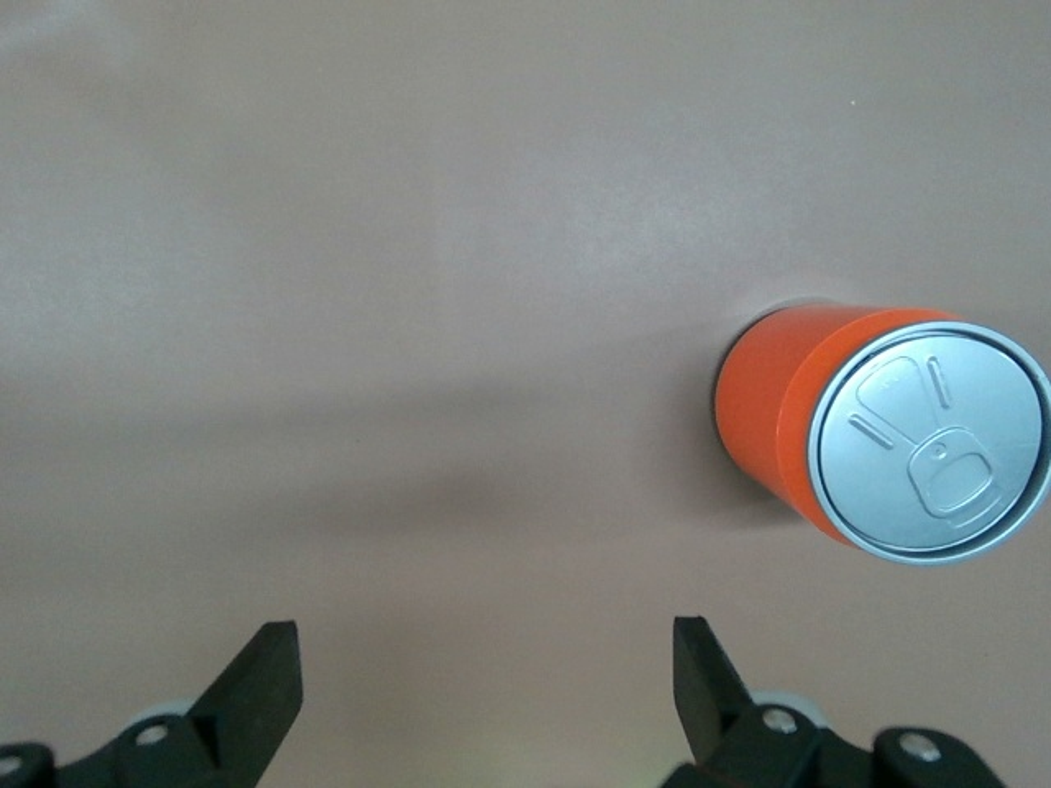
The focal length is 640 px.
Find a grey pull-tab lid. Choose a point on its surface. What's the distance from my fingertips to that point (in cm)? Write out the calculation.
Where the fingertips would meet: at (487, 627), depth ≈ 16.4 cm
Grey pull-tab lid: at (931, 426), depth ≈ 41.2 cm
Forward = object depth - fingertip depth = 41.2 - 16.4 = 24.8 cm
Right of the fingertips ≈ 27.4 cm
Down from the fingertips ≈ -4.0 cm
Distance = sqrt(forward^2 + right^2 + down^2) = sqrt(24.8^2 + 27.4^2 + (-4.0)^2) = 37.2 cm
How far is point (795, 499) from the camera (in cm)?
46.4
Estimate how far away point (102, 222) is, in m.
0.604
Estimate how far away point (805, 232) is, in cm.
58.7
